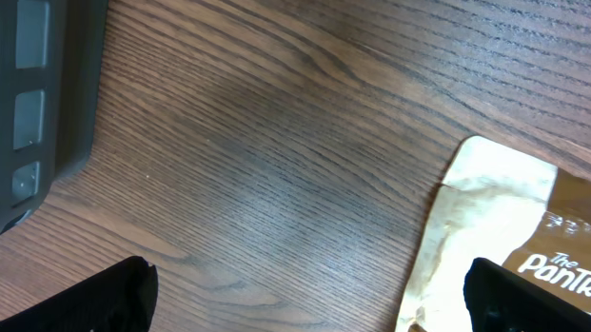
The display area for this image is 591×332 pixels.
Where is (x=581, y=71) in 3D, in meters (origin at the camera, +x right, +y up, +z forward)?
(0.121, 0.040, 0.128)

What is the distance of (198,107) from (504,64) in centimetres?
15.1

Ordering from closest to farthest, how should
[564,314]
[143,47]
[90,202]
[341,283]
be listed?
1. [564,314]
2. [143,47]
3. [341,283]
4. [90,202]

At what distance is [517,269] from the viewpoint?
0.158 m

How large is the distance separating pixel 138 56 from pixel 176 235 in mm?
113

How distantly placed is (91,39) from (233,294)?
0.577ft

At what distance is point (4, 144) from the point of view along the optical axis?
126 millimetres

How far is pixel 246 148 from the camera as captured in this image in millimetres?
174

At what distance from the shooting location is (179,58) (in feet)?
0.540

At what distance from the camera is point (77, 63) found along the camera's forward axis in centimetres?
15.7

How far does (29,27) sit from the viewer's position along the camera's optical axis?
12.2cm

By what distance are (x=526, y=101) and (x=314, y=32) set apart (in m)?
0.101

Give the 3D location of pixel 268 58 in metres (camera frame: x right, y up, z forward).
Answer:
(-0.013, 0.054, 0.154)

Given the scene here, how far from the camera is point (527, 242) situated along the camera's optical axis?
155 millimetres

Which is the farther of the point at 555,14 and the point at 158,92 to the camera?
the point at 158,92

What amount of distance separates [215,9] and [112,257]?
0.623 feet

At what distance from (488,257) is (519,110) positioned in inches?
3.01

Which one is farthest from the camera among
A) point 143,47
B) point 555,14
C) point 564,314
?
point 143,47

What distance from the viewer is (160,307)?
23.7 cm

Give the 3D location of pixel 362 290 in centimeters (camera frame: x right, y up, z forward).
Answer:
(4.1, -7.7, 19.0)

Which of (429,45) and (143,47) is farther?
(143,47)

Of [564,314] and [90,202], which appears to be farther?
[90,202]

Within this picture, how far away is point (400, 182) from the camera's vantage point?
6.35 inches
